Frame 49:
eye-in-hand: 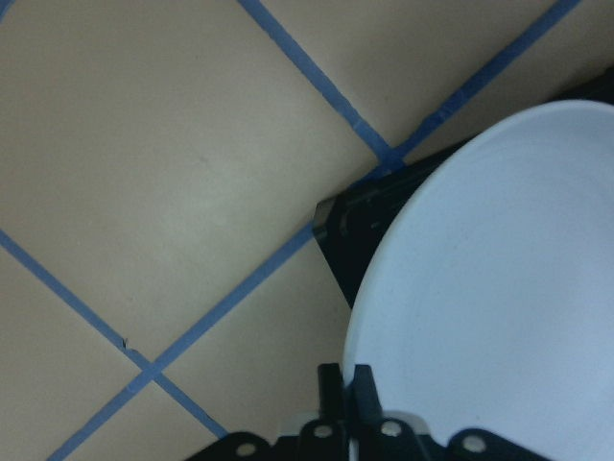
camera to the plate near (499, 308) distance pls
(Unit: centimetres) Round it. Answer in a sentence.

It's roughly 21 cm from the lens.

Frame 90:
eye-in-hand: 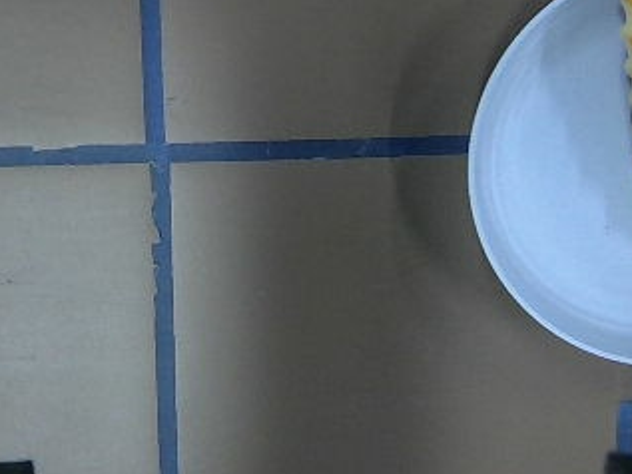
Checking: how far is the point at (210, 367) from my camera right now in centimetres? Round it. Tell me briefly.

About 49 cm from the camera.

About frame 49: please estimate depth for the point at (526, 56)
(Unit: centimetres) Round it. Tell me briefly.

27 cm from the camera.

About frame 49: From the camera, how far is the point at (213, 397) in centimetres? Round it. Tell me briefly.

Roughly 34 cm.

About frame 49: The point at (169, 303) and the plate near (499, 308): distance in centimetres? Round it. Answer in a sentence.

It's about 22 cm.

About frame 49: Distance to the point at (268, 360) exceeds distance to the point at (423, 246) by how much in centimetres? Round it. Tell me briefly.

13 cm farther.

